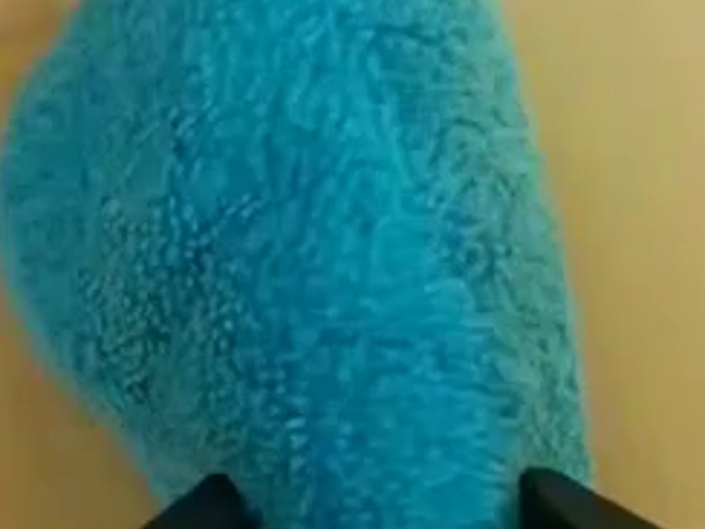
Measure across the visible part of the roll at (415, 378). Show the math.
Actual span: about 5.5 cm
Edges: (129, 443), (575, 342)
Apparent span = sqrt((575 - 129)^2 + (443 - 342)^2) = 457 px
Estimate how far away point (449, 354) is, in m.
0.102
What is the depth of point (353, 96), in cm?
10.6
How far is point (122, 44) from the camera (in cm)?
11.3
